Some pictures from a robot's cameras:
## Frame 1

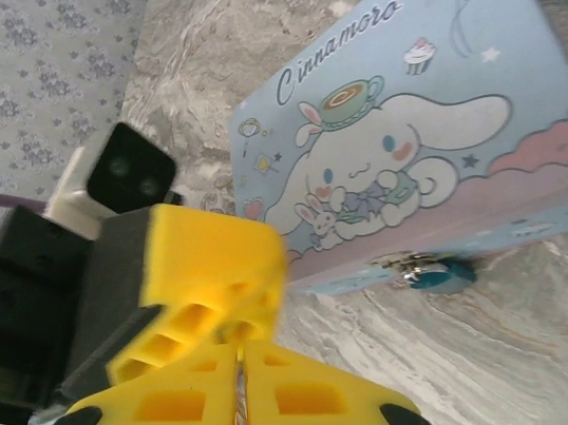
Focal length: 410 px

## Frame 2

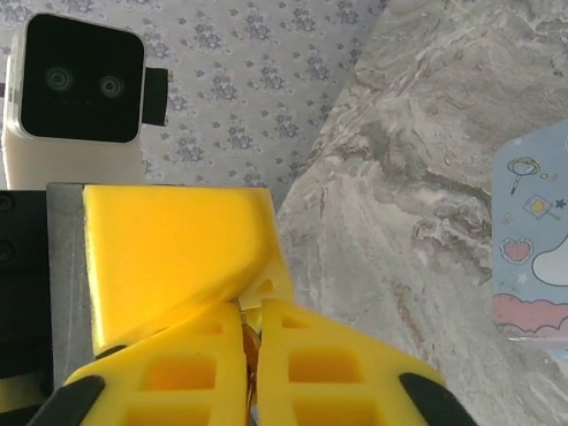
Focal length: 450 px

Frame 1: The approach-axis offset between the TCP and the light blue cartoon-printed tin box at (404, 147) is 10.1 cm.
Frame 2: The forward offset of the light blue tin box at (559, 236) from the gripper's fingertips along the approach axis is 12.7 cm.
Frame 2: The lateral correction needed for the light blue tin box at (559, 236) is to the right.
